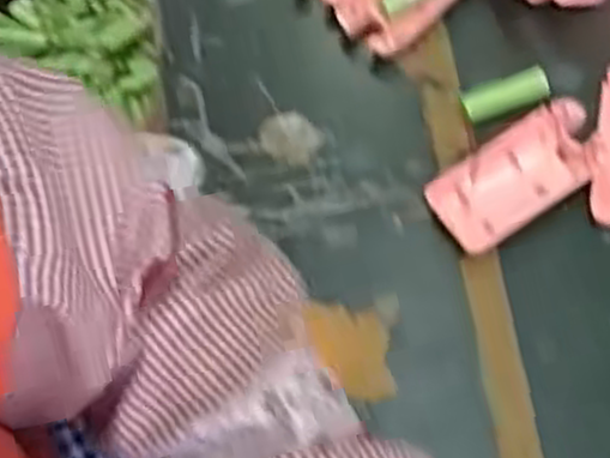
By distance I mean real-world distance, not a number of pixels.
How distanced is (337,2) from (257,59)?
58mm

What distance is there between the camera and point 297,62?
56.5 centimetres

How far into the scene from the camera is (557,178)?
483 millimetres

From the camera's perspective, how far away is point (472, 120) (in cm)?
51.9

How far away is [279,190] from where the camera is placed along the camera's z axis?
52.1cm

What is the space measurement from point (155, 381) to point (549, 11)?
361 millimetres

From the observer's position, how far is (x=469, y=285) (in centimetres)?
47.9

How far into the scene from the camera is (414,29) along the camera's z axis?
547 mm

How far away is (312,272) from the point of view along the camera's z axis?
1.634 feet

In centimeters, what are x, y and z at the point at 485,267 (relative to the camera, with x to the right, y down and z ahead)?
(9.4, 2.0, 47.8)

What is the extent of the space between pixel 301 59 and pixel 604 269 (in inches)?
8.57

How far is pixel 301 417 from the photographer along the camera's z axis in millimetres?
308

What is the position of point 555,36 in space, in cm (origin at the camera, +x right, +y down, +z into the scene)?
(15.0, -11.5, 55.7)

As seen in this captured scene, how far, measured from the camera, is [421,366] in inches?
18.64

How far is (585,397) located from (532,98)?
6.57 inches

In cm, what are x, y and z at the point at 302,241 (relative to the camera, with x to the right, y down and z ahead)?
(-0.1, 0.7, 50.5)
